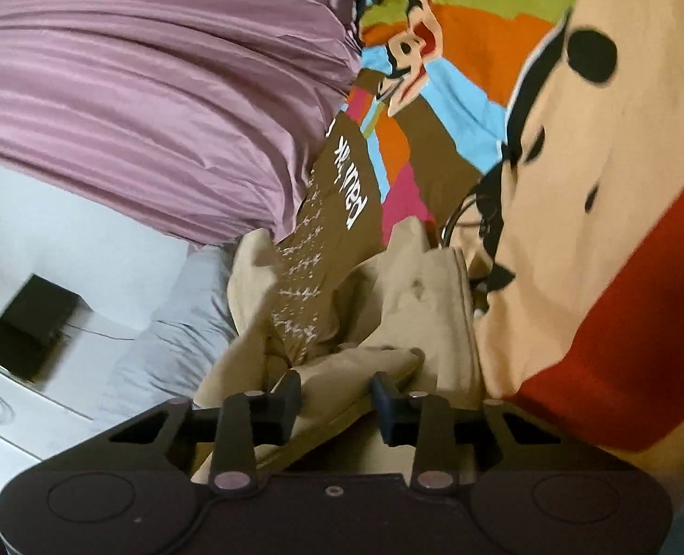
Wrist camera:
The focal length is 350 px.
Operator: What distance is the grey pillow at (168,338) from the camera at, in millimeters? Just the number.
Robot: 1102
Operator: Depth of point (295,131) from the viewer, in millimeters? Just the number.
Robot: 1177
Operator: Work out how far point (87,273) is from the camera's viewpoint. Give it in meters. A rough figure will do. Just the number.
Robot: 1.70
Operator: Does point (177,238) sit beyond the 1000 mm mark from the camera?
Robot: yes
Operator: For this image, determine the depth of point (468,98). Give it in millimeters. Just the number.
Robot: 323
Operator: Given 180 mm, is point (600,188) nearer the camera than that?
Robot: yes
